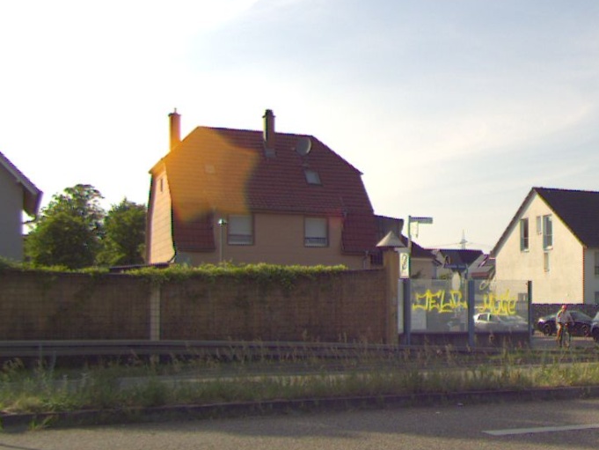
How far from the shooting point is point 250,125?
48761 millimetres

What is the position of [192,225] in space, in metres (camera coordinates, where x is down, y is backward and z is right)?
(0.04, -43.04, -4.94)

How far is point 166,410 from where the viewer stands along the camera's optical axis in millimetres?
9480

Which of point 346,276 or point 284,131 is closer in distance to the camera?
point 346,276

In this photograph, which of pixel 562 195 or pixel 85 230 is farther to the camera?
pixel 85 230

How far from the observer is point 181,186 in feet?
144

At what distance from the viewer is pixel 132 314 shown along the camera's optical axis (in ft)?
69.4

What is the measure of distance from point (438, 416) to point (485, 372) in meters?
2.43

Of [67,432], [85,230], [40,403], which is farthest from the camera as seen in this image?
[85,230]

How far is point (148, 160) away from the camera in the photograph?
49278mm

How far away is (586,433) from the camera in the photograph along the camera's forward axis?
7.90 meters

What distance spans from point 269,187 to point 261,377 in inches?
1367

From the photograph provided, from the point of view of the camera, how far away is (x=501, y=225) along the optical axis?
224ft

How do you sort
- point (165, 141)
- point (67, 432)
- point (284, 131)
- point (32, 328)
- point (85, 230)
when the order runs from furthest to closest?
point (85, 230)
point (284, 131)
point (165, 141)
point (32, 328)
point (67, 432)

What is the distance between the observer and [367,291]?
23.0 metres

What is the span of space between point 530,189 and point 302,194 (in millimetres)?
26036

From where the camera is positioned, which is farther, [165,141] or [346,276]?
[165,141]

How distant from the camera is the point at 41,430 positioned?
828 centimetres

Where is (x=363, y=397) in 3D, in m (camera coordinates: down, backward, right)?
(1.94, -10.07, 0.75)

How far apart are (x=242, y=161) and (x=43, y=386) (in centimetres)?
3711

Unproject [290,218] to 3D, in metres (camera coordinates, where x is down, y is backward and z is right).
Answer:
(-0.26, -44.47, -0.33)

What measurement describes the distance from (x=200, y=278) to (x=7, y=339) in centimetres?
463

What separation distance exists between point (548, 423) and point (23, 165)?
116 ft
